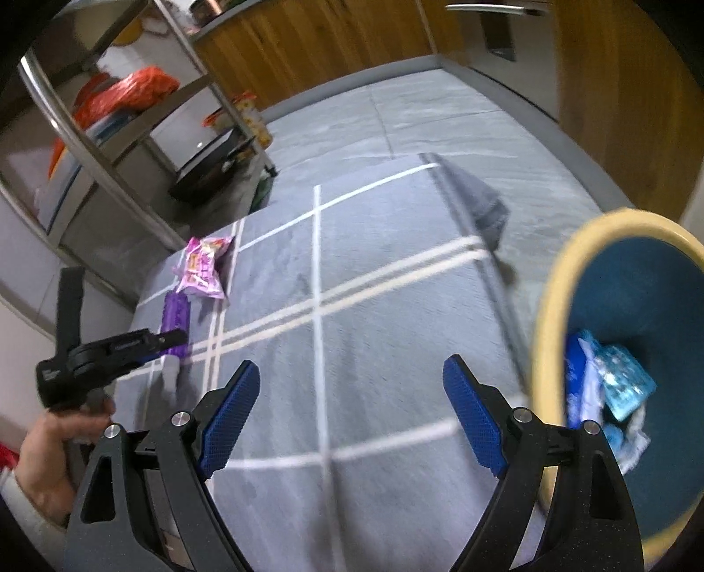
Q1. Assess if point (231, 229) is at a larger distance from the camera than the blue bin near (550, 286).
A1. Yes

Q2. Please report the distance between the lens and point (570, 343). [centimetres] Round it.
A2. 19 cm

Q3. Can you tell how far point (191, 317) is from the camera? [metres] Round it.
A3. 0.29 m

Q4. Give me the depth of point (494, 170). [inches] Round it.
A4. 21 in

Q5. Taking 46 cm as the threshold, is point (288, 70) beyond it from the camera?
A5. Yes

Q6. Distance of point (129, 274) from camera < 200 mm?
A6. No

